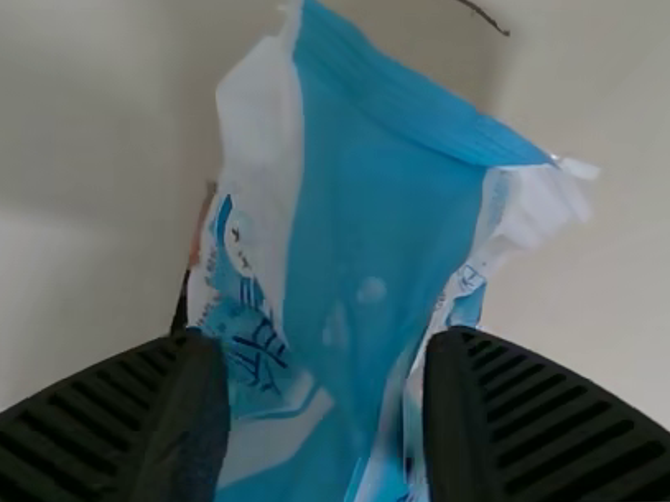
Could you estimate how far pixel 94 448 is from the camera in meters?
0.087

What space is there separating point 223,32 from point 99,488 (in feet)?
0.316

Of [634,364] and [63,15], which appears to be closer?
[63,15]

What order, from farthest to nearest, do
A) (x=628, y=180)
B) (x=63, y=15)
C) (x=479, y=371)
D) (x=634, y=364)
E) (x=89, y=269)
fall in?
(x=634, y=364)
(x=628, y=180)
(x=89, y=269)
(x=63, y=15)
(x=479, y=371)

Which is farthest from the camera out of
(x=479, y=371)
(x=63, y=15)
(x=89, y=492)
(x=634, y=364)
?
(x=634, y=364)

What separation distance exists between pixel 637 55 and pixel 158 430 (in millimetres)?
159

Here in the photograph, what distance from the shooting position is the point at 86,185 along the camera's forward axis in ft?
0.471

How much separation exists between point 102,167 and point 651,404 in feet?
0.742

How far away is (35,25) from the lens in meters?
0.128

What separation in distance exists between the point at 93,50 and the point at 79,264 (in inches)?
1.88

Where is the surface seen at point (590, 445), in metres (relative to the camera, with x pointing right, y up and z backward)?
(0.035, -0.027, -0.085)

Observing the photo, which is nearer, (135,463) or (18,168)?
(135,463)

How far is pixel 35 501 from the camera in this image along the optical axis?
7.8 centimetres

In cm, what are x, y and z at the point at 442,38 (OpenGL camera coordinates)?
(2.6, 5.1, -15.6)

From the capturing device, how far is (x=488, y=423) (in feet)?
0.300

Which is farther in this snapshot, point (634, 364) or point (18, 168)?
point (634, 364)

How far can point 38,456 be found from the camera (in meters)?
0.085

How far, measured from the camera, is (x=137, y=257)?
15.4 cm

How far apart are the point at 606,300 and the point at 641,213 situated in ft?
0.106

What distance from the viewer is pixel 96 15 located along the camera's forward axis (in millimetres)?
131

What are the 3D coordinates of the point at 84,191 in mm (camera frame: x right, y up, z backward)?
(-54, 13, -144)

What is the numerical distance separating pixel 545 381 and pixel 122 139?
10.0 cm

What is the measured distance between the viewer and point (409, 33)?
0.501 feet
